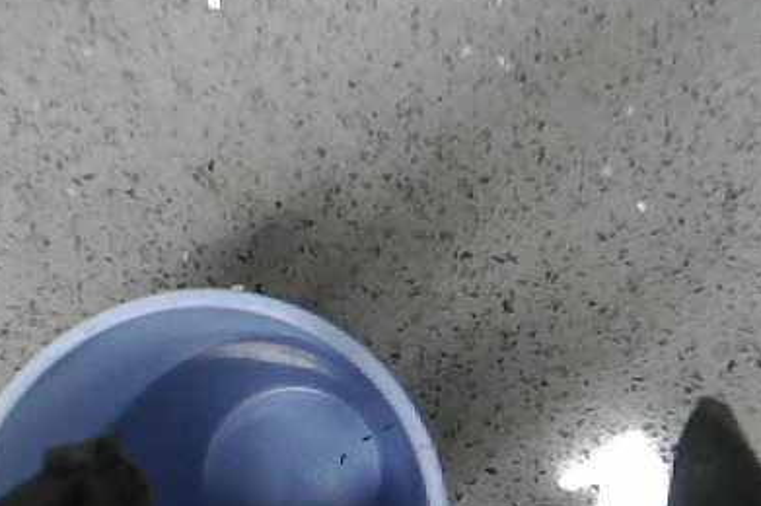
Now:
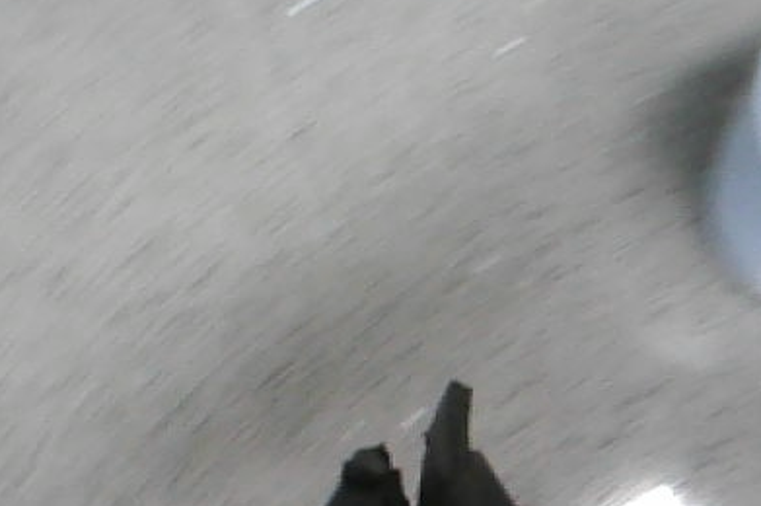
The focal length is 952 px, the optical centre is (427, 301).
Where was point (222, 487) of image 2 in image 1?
out of view
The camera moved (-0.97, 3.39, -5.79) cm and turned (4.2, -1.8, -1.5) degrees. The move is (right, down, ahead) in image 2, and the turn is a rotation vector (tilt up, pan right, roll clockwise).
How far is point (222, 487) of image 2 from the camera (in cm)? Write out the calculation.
Match in image 1: out of view, so can't triangulate
Depth by eye ≈ 30.6 cm
